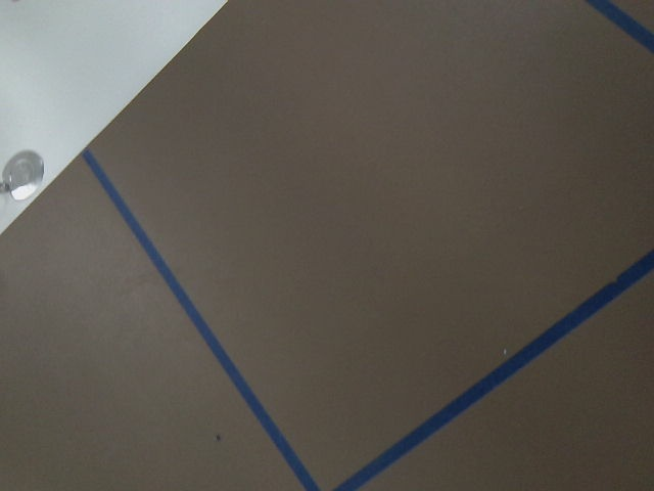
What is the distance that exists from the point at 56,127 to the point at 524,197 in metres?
0.507

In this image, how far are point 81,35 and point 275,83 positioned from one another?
0.294 metres

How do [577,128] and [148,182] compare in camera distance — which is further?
[148,182]

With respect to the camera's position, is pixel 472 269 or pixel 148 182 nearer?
pixel 472 269

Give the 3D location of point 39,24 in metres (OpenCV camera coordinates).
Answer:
(-0.346, -0.269, 0.567)

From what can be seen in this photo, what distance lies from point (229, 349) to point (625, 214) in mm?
312

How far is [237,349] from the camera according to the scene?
39.3cm

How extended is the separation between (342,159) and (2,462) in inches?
17.06

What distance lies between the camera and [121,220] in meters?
0.441

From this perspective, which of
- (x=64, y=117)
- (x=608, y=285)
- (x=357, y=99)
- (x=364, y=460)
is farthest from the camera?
(x=64, y=117)

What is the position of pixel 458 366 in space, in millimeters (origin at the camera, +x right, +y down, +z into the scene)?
(94, 86, 341)

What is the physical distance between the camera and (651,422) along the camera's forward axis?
30.4 centimetres

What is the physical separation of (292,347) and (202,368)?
0.274 feet

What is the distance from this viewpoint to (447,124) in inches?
14.25

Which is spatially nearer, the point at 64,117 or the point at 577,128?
the point at 577,128

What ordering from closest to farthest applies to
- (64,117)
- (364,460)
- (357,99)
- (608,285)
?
(608,285)
(364,460)
(357,99)
(64,117)

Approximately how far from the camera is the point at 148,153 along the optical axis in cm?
44.0

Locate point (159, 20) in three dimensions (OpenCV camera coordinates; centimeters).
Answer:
(-18.1, -24.6, 51.3)

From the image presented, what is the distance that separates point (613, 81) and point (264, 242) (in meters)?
0.285

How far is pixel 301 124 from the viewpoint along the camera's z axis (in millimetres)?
397

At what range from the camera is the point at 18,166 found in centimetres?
55.9

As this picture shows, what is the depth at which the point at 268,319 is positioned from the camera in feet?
1.274

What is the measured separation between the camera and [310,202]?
0.388 meters
